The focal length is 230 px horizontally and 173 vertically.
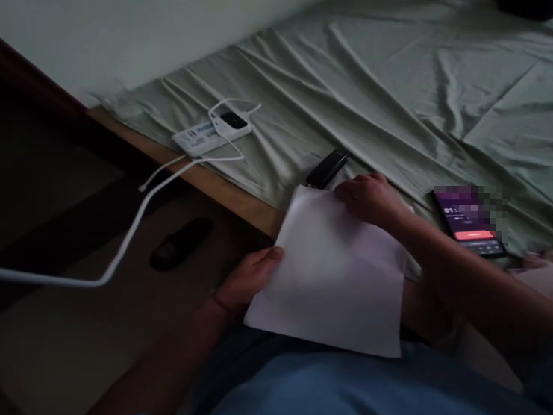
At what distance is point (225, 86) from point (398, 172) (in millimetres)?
487

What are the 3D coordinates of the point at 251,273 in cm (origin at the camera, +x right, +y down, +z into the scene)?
(-3.5, 12.5, 33.7)

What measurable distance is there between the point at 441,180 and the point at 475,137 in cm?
16.4

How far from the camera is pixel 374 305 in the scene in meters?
0.299

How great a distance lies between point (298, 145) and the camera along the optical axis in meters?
0.485

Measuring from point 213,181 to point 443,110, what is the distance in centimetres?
54.8

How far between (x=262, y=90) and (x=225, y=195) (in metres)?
0.361

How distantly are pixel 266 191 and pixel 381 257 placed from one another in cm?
24.8

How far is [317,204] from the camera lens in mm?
390

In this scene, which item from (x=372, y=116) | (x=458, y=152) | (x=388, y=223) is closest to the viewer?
(x=388, y=223)

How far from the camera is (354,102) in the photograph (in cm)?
52.5

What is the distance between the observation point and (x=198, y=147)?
1.563 feet

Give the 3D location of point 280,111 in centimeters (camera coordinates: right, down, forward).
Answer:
(1.1, -28.0, 53.2)

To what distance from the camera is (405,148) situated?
0.463m

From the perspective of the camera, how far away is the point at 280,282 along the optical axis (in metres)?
0.341

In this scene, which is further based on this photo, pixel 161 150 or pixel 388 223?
pixel 161 150

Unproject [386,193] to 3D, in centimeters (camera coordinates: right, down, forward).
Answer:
(16.1, -2.8, 32.7)

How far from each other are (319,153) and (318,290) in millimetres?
333

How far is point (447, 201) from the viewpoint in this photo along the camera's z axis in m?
0.388

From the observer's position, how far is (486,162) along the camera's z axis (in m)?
0.429

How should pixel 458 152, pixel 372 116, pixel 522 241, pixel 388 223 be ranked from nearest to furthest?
pixel 388 223, pixel 522 241, pixel 458 152, pixel 372 116

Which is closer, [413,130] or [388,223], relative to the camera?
[388,223]
